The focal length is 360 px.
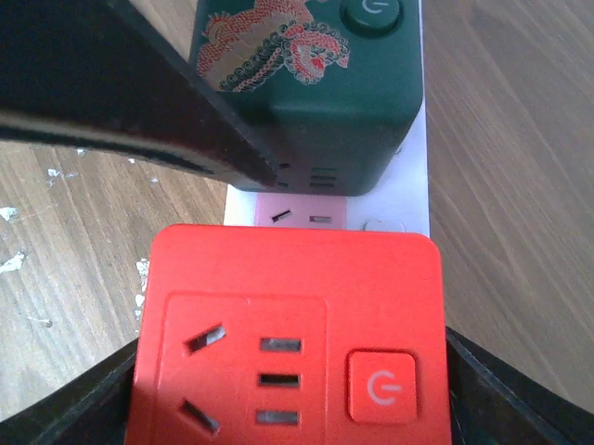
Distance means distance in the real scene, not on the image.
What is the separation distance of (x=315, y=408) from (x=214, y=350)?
0.02m

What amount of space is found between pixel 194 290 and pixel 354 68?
0.06 m

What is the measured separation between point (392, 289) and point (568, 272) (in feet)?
0.46

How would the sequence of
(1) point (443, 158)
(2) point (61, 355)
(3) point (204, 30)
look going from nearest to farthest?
(3) point (204, 30)
(2) point (61, 355)
(1) point (443, 158)

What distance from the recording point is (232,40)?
8.4 centimetres

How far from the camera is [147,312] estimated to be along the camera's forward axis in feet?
0.23

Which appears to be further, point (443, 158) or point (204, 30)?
point (443, 158)

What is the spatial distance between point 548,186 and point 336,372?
16.3cm

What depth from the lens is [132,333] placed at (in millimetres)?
152

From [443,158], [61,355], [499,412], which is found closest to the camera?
[499,412]

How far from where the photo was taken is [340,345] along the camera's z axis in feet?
0.22

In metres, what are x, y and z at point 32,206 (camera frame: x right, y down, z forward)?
(-0.121, -0.008, 0.164)

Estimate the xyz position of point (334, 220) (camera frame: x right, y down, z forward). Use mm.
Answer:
(13, -1, 135)

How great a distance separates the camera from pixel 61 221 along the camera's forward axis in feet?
0.53

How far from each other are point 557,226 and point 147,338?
0.18 metres

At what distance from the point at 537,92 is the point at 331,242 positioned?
179 mm

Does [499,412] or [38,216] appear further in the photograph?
[38,216]

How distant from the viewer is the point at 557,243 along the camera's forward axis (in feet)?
0.55

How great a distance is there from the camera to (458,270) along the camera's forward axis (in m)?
0.16

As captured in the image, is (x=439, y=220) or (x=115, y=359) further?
(x=439, y=220)

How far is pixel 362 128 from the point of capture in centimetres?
8.5

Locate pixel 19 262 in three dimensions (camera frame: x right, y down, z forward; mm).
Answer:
(-122, 17, 158)

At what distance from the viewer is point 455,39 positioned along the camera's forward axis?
193 mm
